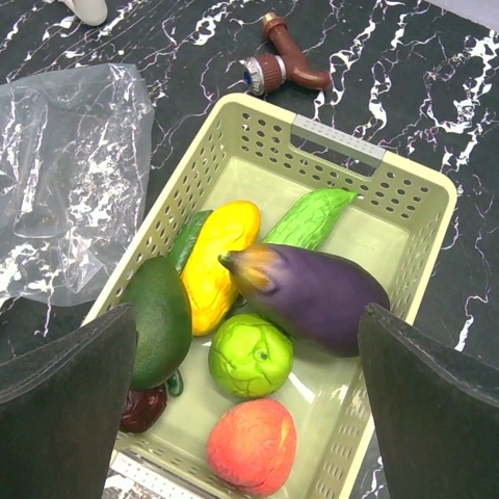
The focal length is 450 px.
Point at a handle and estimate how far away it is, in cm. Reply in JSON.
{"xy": [308, 129], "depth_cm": 37.0}
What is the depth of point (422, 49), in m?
0.508
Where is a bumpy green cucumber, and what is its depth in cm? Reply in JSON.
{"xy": [305, 226], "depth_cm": 38.1}
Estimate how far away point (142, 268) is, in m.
0.339
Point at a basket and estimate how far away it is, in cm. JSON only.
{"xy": [243, 163], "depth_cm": 44.7}
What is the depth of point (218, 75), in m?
0.492
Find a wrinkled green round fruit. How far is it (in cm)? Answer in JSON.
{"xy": [253, 350], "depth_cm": 32.6}
